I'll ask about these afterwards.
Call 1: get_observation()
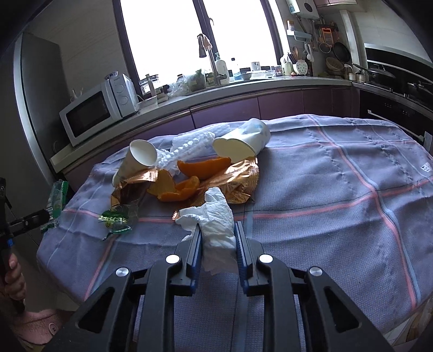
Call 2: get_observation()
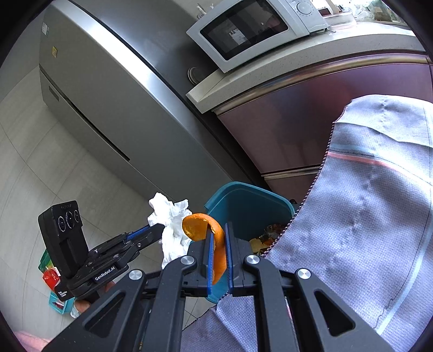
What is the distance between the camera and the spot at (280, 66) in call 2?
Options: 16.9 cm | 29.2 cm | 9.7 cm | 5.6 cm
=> 29.2 cm
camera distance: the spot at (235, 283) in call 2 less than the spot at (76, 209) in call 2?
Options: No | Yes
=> Yes
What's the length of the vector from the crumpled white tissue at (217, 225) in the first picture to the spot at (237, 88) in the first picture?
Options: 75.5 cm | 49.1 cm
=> 75.5 cm
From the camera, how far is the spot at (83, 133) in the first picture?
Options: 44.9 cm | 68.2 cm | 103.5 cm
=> 68.2 cm
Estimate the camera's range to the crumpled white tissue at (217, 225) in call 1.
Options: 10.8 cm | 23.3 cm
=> 10.8 cm
